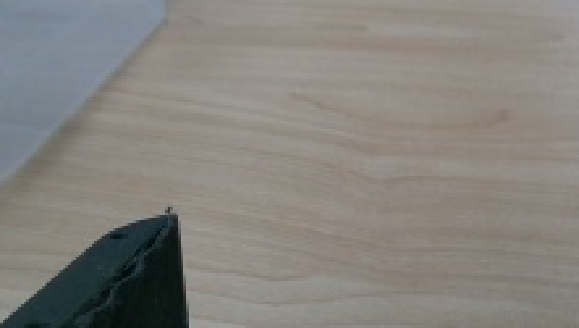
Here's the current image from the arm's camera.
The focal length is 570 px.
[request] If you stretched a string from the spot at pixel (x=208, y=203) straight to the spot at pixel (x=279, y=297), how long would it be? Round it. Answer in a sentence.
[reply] The spot at pixel (x=279, y=297) lies at a distance from the spot at pixel (x=208, y=203) of about 6 centimetres.
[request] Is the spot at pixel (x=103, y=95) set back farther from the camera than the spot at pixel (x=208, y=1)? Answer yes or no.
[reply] no
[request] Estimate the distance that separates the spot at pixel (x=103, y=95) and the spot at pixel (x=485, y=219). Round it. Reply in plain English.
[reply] Straight-line distance, the spot at pixel (x=103, y=95) to the spot at pixel (x=485, y=219): 19 centimetres.
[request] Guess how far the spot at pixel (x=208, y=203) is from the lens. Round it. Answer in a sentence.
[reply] From where the picture was taken, the spot at pixel (x=208, y=203) is about 23 centimetres away.
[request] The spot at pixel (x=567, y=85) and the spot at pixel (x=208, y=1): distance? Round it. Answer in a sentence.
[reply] The straight-line distance between the spot at pixel (x=567, y=85) and the spot at pixel (x=208, y=1) is 21 centimetres.
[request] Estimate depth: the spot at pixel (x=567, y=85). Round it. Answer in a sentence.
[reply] In camera coordinates, the spot at pixel (x=567, y=85) has a depth of 25 centimetres.
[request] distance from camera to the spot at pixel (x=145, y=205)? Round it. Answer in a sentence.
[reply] The camera sees the spot at pixel (x=145, y=205) at a depth of 24 centimetres.
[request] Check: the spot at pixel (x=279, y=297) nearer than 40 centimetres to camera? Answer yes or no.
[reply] yes
